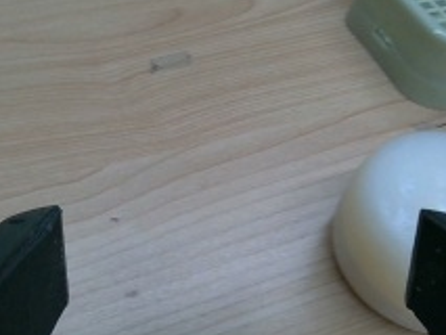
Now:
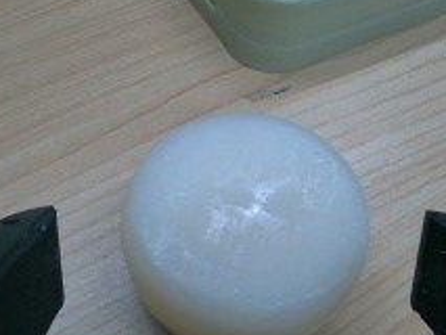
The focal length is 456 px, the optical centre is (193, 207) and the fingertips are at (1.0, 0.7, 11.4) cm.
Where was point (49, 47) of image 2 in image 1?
[239, 59]
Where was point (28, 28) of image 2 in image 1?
[220, 41]
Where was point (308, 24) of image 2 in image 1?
out of view
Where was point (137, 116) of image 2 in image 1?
[320, 127]
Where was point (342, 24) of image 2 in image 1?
out of view
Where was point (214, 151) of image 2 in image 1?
[435, 158]
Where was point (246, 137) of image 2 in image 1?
out of view
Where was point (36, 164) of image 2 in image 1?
[237, 153]
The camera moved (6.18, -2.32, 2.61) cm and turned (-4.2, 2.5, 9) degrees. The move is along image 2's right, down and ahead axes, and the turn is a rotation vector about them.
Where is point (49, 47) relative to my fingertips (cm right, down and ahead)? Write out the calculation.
In image 1: (239, 59)
Lens distortion: small
With the camera's turn undone = (239, 59) rotated by (4.2, -2.5, -9) degrees = (193, 18)
Shift in x = 193 - 49 = 144 px
Pixels from centre = 193 - 193 = 0 px
Depth = (focal length * move right - pixels from centre * move ahead) / shift = (456 * 6.18 - 0 * 2.61) / 144 = (2818.08 - 0) / 144 = 2818.08 / 144 = 19.6 cm
Right of the camera = (x - centre x) * depth / focal length = (49 - 193) * 19.6 / 456 = -6.2 cm
Down from the camera = (y - centre y) * depth / focal length = (47 - 207) * 19.6 / 456 = -6.9 cm
From the fingertips = (right, down, depth) - fingertips = (-6.2, -6.9, 19.6) - (1.0, 0.7, 11.4) = (-7.2, -7.6, 8.2) cm
Is that point where the fingertips would close? no
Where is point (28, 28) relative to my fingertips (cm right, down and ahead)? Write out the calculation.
In image 1: (220, 41)
Lens distortion: small
With the camera's turn undone = (220, 41) rotated by (4.2, -2.5, -9) degrees = (171, 2)
Shift in x = 171 - 28 = 143 px
Pixels from centre = 171 - 193 = -22 px
Depth = (focal length * move right - pixels from centre * move ahead) / shift = (456 * 6.18 - (-22) * 2.61) / 143 = (2818.08 - (-57.42)) / 143 = 2875.5 / 143 = 20.1 cm
Right of the camera = (x - centre x) * depth / focal length = (28 - 193) * 20.1 / 456 = -7.3 cm
Down from the camera = (y - centre y) * depth / focal length = (28 - 207) * 20.1 / 456 = -7.9 cm
From the fingertips = (right, down, depth) - fingertips = (-7.3, -7.9, 20.1) - (1.0, 0.7, 11.4) = (-8.3, -8.6, 8.7) cm
Is that point where the fingertips would close? no
